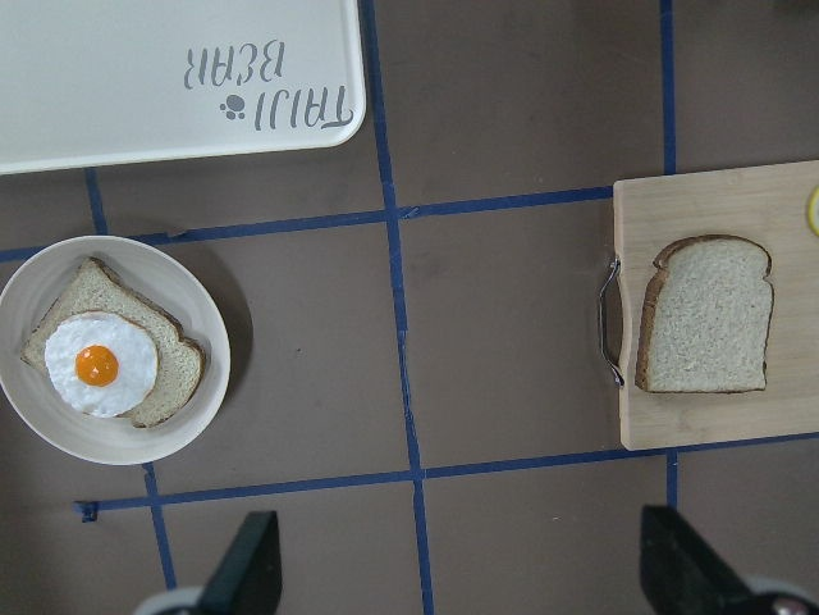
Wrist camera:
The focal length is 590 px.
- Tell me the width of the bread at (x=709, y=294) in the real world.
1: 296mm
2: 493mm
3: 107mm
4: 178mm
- 3
